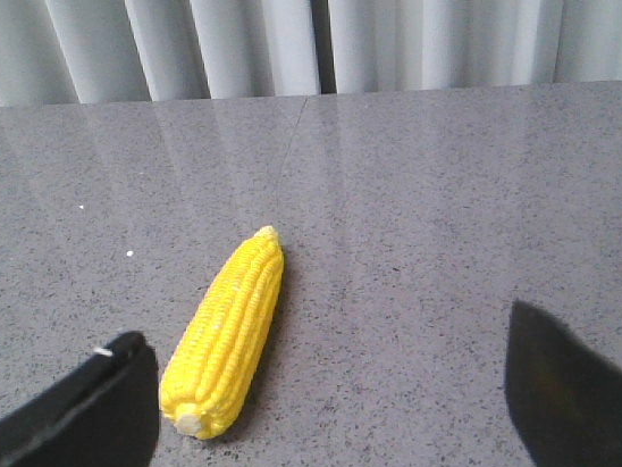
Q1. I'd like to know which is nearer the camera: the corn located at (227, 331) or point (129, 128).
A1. corn located at (227, 331)

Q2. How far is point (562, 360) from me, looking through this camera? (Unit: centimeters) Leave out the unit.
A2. 9.3

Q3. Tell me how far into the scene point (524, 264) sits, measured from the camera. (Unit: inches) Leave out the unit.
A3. 16.9

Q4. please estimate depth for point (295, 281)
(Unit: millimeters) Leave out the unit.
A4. 445

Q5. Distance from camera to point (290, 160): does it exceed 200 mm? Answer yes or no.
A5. Yes

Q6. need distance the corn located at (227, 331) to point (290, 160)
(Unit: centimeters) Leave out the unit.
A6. 30.2

